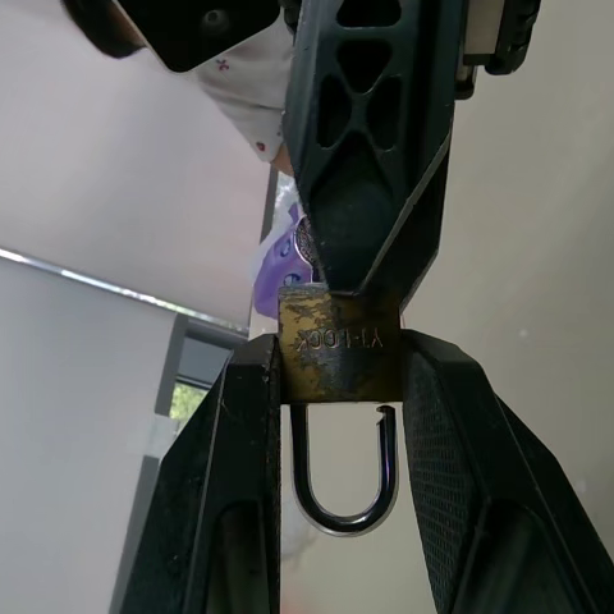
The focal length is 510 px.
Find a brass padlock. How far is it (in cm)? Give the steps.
Position in the image: (339, 342)
Endpoints: (279, 343), (401, 343)
Span in the image = 401 - 279 = 122 px
True span ≈ 2.3 cm
Distance from the camera = focal length * true span / span in the image = 510 * 2.3 / 122 = 9.6 cm
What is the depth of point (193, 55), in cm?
14.0
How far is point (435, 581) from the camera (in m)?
0.073
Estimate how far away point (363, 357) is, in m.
0.094
